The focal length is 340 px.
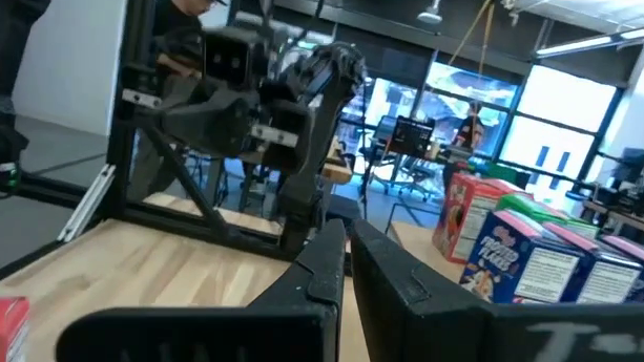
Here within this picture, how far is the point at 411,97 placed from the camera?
446.5 cm

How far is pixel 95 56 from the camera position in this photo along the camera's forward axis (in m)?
3.622

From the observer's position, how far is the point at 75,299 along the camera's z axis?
439 mm

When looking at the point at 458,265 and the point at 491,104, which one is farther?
the point at 491,104

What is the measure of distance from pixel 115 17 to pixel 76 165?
5.444 feet

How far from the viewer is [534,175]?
4.552 meters

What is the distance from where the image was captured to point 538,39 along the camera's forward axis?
4.251 meters

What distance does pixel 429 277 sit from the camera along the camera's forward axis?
68 millimetres

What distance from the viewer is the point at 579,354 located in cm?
3.7

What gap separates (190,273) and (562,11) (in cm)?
503.9

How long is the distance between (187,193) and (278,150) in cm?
41.1

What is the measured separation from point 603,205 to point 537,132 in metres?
1.409

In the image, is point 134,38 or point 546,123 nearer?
point 134,38

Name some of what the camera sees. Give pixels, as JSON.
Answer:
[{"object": "person", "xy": [188, 6]}]

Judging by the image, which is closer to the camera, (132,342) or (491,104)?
(132,342)

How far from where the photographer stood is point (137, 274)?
1.716 feet

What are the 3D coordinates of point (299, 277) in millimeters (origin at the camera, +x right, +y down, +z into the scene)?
(-4, 19, 68)

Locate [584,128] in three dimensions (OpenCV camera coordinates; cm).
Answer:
(341.3, -68.2, 439.2)
